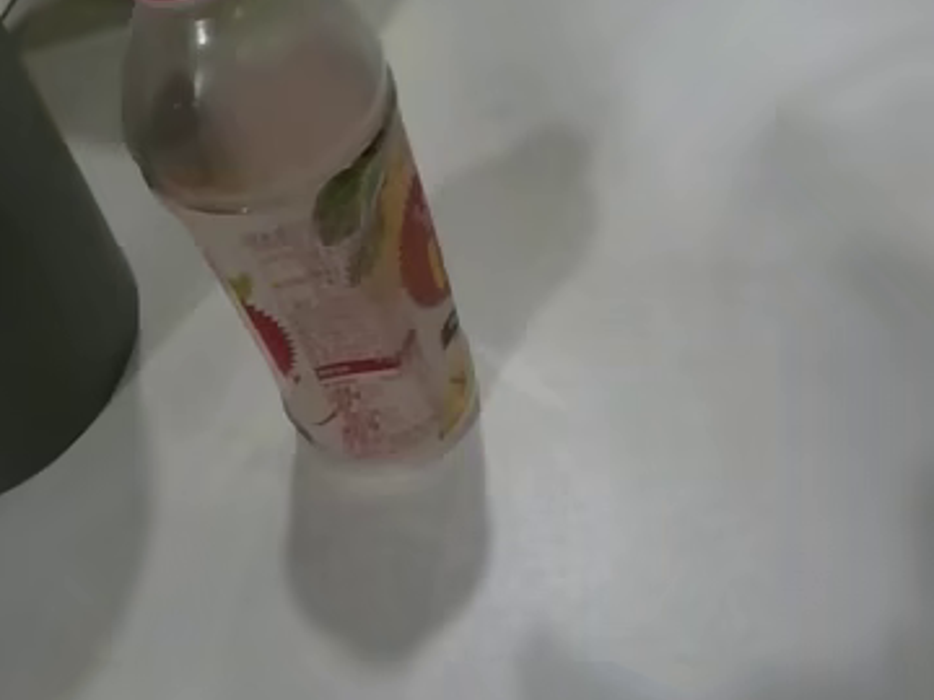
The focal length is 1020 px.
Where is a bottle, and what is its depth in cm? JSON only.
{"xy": [273, 123], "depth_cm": 23.0}
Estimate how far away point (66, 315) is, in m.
0.369
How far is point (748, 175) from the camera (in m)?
0.387
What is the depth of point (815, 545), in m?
0.319
